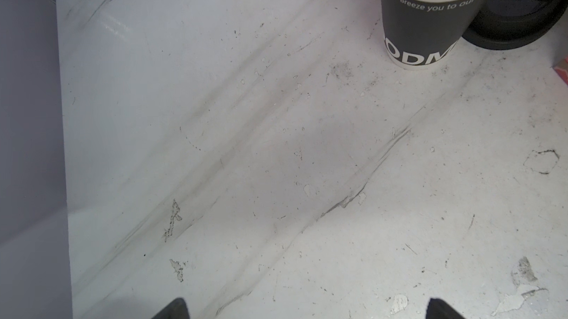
After trading the spots of the lid at pixel column 525, row 5 and the black paper cup at pixel column 432, row 2, which way would the lid at pixel column 525, row 5 have moved in the picture, right or left? left
If this photo were mirrored side-to-side, on which side of centre would the lid at pixel column 525, row 5 be: left or right? left
